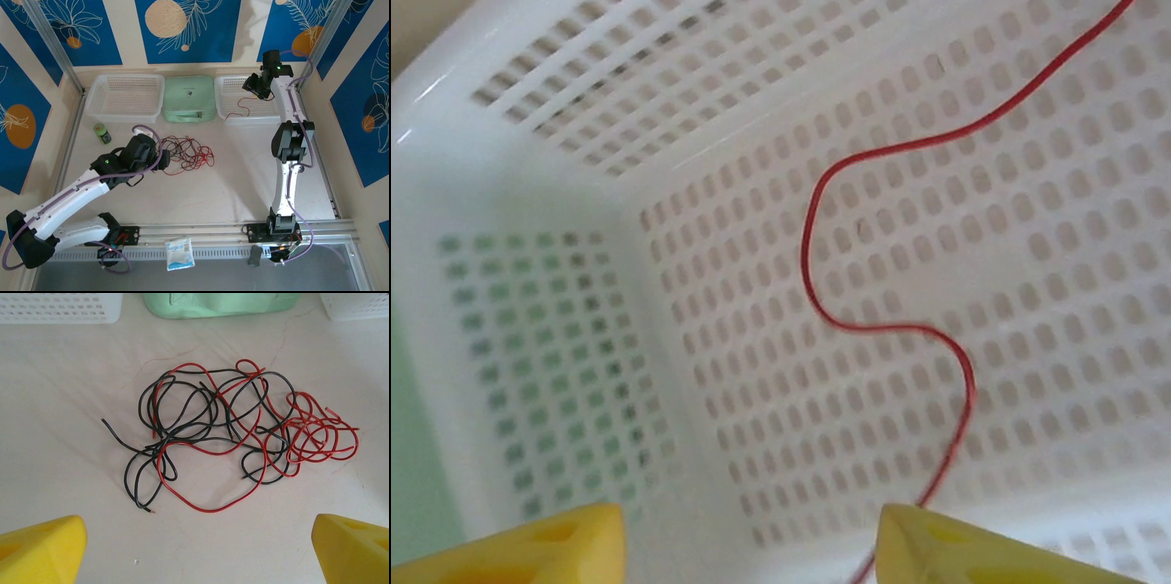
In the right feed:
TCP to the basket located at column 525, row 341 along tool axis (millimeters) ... 131
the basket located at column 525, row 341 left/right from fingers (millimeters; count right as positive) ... -88
